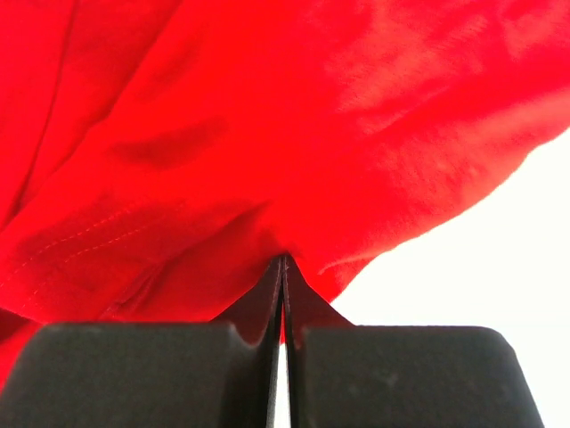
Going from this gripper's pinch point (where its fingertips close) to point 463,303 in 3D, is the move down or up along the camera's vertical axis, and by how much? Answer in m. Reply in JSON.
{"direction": "down", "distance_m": 0.033}

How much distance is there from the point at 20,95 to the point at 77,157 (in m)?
0.02

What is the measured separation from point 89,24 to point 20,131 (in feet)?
0.13

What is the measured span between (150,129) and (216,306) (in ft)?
0.23

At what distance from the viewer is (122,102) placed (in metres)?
0.11

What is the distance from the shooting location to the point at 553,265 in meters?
0.22

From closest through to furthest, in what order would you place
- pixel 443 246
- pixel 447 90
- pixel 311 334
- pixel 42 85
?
pixel 311 334 → pixel 42 85 → pixel 447 90 → pixel 443 246

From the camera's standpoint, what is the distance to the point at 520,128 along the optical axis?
0.466 ft

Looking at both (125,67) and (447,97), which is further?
(447,97)

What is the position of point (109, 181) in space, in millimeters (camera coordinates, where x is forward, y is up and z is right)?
(114, 12, -58)

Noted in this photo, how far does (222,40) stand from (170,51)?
16 millimetres

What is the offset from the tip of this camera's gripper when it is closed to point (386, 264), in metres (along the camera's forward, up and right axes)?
(0.026, -0.004, 0.052)

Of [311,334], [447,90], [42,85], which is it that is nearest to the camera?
[311,334]

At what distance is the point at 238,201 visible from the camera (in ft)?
0.41

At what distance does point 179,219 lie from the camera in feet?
0.40

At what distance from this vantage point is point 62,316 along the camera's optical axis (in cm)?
12.2

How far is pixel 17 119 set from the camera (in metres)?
0.11

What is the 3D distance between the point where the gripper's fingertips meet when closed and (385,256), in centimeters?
5.5

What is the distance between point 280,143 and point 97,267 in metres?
0.08

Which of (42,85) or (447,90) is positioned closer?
(42,85)

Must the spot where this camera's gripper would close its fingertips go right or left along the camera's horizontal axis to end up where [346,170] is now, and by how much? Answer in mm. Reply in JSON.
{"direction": "right", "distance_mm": 25}

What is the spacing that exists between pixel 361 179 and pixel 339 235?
0.02m

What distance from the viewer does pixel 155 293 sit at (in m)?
0.14

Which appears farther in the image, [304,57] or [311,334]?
[304,57]

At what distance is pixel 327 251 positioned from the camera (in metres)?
0.14

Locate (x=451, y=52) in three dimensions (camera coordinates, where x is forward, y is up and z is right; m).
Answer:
(0.130, 0.062, 0.063)

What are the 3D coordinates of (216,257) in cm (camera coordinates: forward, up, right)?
(13.5, -1.5, -2.6)
